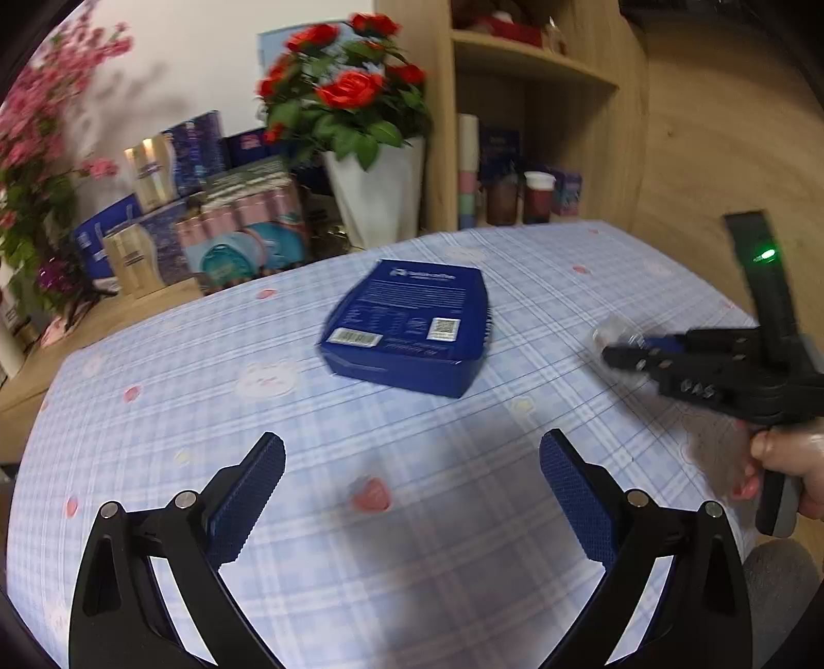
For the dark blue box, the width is 13.9 centimeters.
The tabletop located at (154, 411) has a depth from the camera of 24.2 centimeters.
